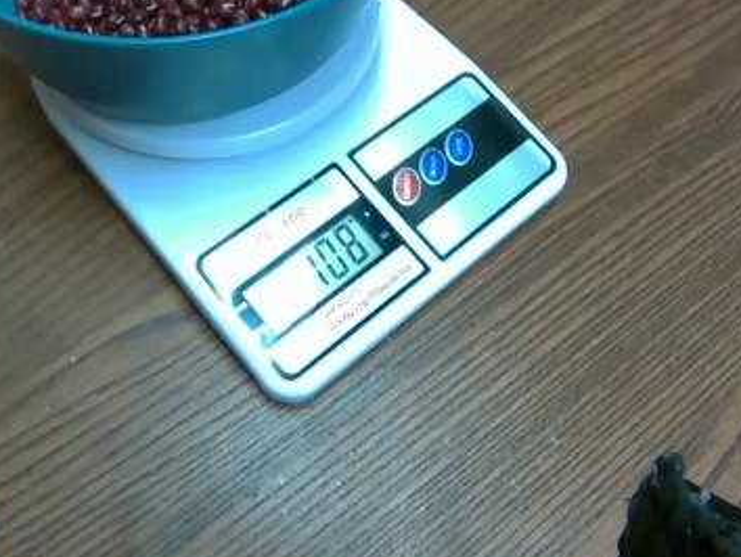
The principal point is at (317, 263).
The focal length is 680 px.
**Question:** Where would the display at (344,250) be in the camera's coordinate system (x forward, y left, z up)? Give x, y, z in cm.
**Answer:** 25.0, -1.0, 0.5

